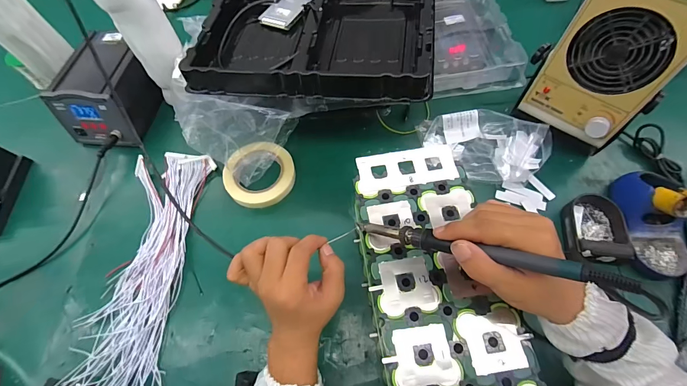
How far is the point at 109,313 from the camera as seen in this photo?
1.568 ft

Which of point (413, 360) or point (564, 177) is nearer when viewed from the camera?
point (413, 360)

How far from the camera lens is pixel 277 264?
12.71 inches

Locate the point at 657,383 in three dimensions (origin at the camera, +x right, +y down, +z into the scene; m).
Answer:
(0.283, 0.172, 0.298)

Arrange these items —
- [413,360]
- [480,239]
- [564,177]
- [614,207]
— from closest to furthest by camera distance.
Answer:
[480,239]
[413,360]
[614,207]
[564,177]

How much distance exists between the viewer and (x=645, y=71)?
0.423m

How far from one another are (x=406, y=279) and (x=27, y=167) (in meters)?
0.702

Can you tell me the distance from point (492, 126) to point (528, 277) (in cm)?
35.7

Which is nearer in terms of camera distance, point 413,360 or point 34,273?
point 413,360

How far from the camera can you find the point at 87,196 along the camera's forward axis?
55.8 cm

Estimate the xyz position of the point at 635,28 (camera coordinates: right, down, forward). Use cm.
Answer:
(36.1, -20.4, 40.7)

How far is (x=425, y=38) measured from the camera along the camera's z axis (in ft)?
1.486

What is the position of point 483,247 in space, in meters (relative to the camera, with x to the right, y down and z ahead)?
(0.118, 0.046, 0.280)

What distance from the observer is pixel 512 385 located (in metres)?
0.303

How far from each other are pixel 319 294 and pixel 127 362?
1.004 feet

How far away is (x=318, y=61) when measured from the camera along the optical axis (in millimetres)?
498

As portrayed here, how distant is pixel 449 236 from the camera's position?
29.4cm

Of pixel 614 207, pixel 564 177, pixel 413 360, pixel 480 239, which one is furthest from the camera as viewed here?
pixel 564 177

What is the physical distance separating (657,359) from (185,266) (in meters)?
0.560

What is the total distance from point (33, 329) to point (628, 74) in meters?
0.884

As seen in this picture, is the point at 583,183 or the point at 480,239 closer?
the point at 480,239

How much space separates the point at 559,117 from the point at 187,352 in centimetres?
65.1

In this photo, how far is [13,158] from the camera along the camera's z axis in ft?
1.954
